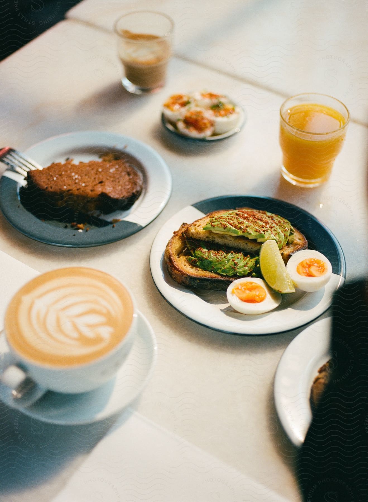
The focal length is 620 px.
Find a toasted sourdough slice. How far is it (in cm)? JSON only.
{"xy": [241, 239], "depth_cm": 70.1}
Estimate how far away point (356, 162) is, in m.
0.861
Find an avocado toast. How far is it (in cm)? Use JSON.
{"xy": [227, 247], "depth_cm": 71.0}
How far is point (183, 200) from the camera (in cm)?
81.0
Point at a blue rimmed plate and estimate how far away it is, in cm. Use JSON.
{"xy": [217, 301], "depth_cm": 68.1}
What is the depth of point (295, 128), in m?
0.778
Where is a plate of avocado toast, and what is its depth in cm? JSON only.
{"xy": [234, 255], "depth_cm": 69.2}
